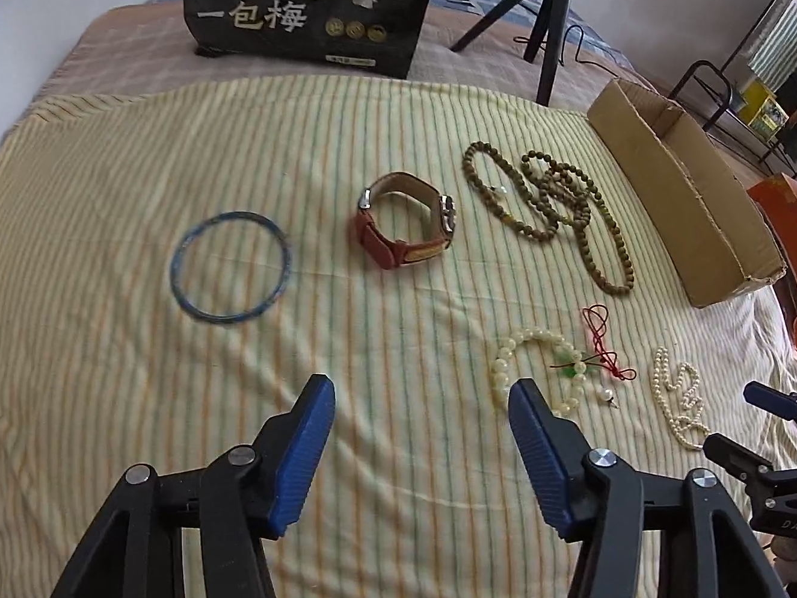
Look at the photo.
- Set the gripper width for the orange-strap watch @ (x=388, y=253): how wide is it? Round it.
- About 6 centimeters
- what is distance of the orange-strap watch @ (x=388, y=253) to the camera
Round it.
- About 20 centimeters
